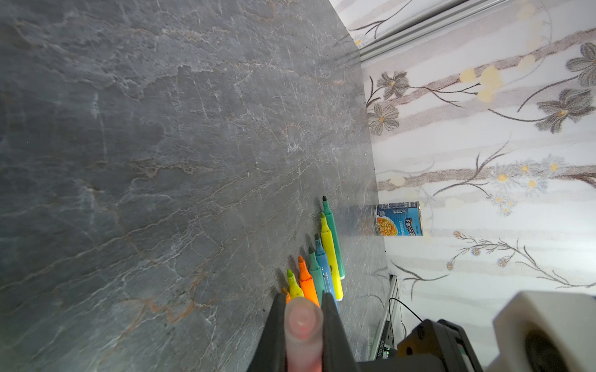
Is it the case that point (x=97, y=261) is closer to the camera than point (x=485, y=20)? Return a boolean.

true

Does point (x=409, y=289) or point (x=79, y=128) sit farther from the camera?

point (x=409, y=289)

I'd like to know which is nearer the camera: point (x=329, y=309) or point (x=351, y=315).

point (x=329, y=309)

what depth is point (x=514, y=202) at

56.6 cm

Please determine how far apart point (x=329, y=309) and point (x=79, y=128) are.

13.7 cm

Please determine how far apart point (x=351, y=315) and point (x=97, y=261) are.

36.4 cm

